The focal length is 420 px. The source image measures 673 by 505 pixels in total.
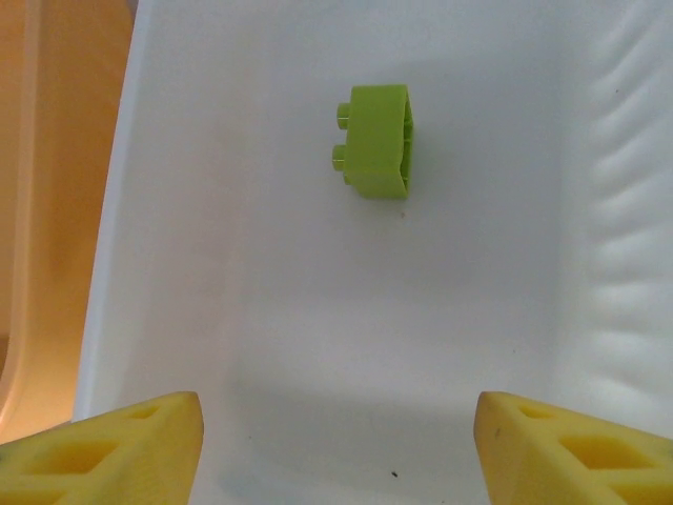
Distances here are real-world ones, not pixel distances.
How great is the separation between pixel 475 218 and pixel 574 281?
0.041 meters

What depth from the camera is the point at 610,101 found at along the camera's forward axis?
0.145 metres

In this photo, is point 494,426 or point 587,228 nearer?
point 494,426

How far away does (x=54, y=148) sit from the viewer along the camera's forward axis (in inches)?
5.51

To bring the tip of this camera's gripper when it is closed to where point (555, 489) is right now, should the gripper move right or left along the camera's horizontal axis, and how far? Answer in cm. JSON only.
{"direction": "right", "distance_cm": 3.3}

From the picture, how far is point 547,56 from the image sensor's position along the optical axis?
0.159m

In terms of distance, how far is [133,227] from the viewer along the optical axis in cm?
12.6

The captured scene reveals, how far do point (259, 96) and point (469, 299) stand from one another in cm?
12.5

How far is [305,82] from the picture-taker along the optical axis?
18.2 centimetres

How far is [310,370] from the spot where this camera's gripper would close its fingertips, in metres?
0.072

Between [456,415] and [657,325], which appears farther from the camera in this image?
[456,415]

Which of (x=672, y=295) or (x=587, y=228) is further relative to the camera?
(x=587, y=228)

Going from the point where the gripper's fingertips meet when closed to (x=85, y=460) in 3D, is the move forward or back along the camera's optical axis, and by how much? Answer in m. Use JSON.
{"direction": "back", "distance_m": 0.022}

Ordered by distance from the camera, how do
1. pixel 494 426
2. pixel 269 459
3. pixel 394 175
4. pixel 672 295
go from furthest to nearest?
pixel 269 459
pixel 394 175
pixel 672 295
pixel 494 426

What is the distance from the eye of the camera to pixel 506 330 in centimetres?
15.0

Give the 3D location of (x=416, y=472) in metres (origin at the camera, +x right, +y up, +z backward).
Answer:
(0.029, -0.079, -0.150)

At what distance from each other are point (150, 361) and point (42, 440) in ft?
0.220

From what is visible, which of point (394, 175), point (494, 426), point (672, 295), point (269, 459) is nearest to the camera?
point (494, 426)

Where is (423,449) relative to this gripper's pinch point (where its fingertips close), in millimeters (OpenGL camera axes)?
(31, -35, -58)

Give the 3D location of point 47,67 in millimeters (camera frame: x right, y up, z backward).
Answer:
(-99, 65, -140)

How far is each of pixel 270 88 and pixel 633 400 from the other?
178 mm

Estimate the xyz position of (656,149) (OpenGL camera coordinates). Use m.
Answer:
(0.093, 0.031, -0.119)

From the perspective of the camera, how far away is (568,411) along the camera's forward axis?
7.9 centimetres

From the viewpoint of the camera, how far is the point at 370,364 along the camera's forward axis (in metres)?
0.159

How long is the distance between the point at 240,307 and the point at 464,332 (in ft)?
0.296

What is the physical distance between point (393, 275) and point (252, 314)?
6.1 cm

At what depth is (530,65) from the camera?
0.527 feet
